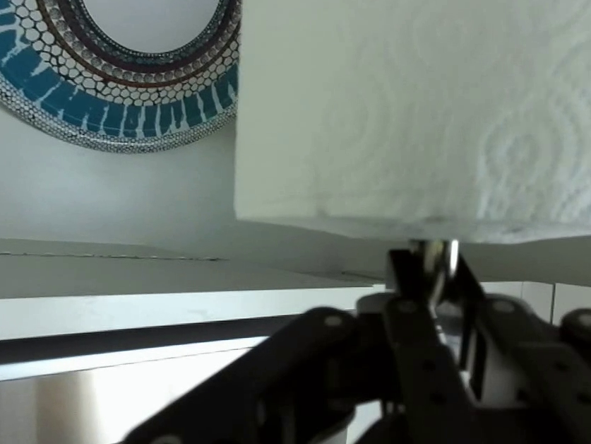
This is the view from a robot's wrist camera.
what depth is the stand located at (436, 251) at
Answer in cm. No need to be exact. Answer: 15 centimetres.
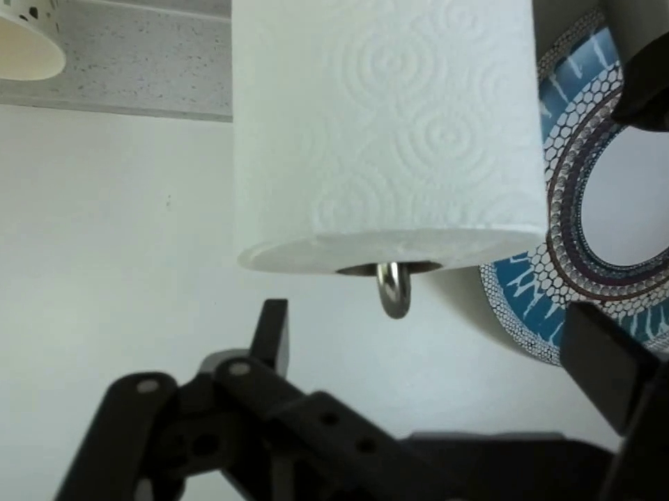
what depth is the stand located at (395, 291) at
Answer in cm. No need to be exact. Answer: 19 centimetres.
